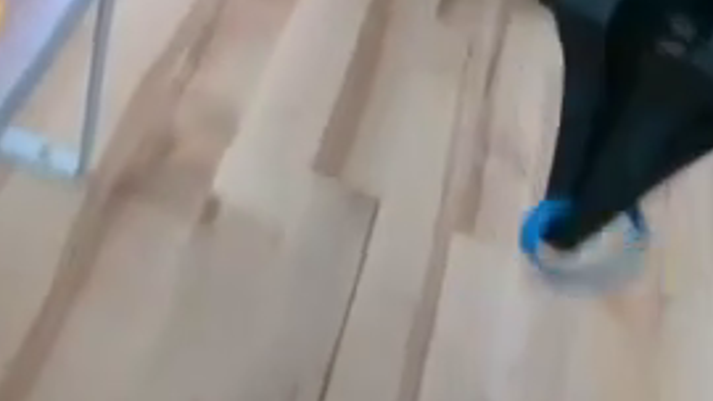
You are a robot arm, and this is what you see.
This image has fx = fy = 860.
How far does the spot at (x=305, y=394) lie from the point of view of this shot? Approximately 384 millimetres
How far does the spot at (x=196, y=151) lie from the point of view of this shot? Approximately 458 millimetres
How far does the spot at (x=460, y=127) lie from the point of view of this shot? Approximately 545 millimetres
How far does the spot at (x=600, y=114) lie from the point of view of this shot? Approximately 266 millimetres
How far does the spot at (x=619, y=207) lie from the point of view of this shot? Approximately 271 millimetres
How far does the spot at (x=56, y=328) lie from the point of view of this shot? Approximately 366 millimetres
